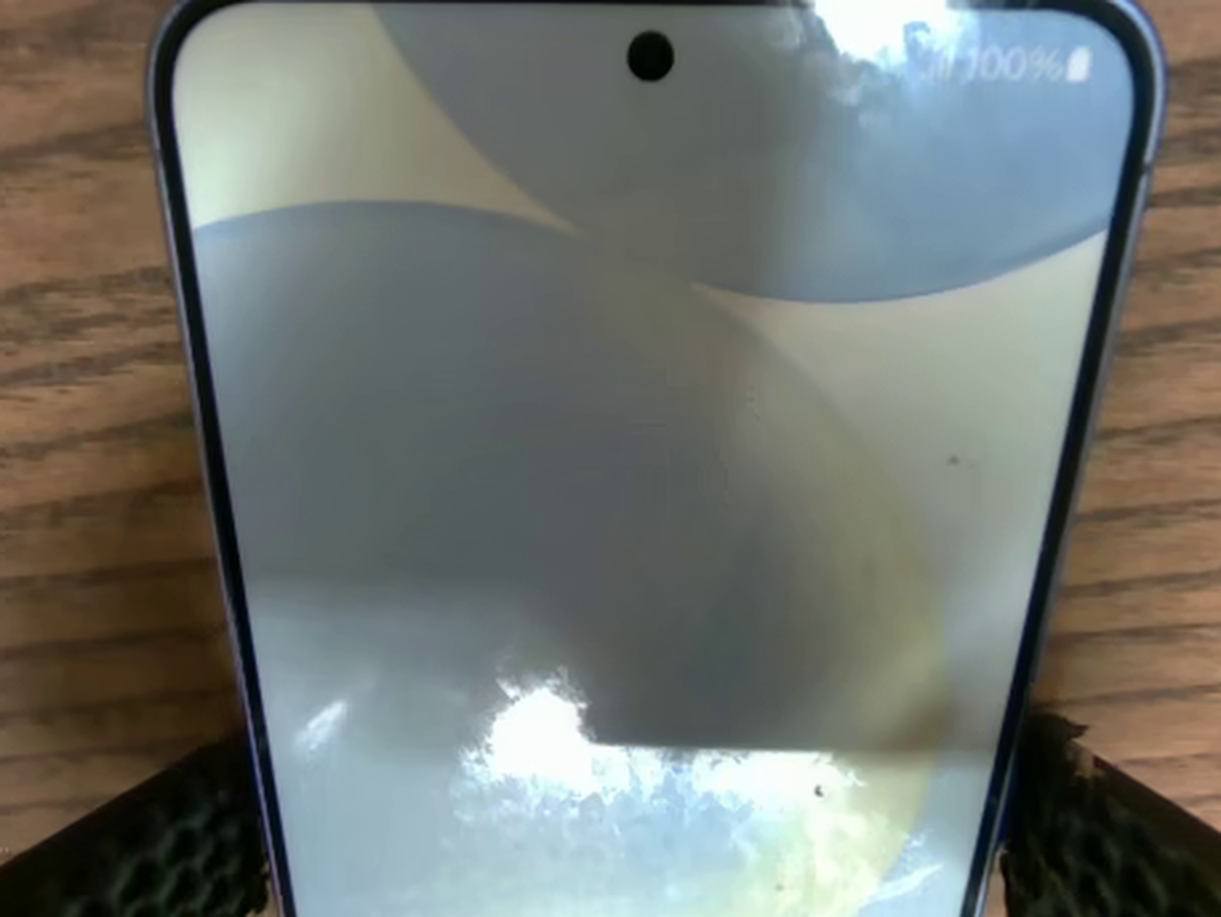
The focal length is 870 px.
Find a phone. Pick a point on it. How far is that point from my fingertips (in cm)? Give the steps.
Where the fingertips would meet: at (596, 788), depth ≈ 9.5 cm
Phone: at (651, 270), depth ≈ 6.6 cm
Forward = object depth - fingertip depth = 6.6 - 9.5 = -2.9 cm
Right of the fingertips ≈ 0.5 cm
Down from the fingertips ≈ -5.0 cm
Distance = sqrt(forward^2 + right^2 + down^2) = sqrt((-2.9)^2 + 0.5^2 + (-5.0)^2) = 5.8 cm
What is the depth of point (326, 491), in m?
0.073
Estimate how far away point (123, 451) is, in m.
0.082
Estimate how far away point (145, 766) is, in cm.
9.6
